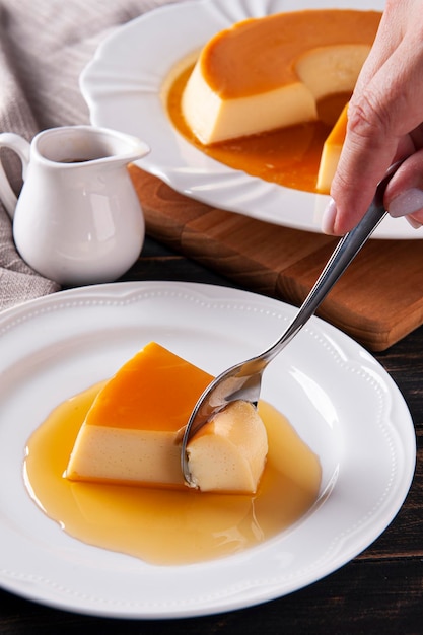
Q1. Can you tell how far the metal spoon at [254, 368] is from the camera? Round it. Say it as you would aloud.
A1. Fifty-six centimetres.

Q2. What's the front-to-back distance from the spoon handle at [335, 267] to point [44, 194], relative to the camera? Round it. Say it as you would aloud.
A2. Ten centimetres.

Q3. Quick one: point [379, 88] nearer the lens than point [399, 348]? True or false?
A3. True.

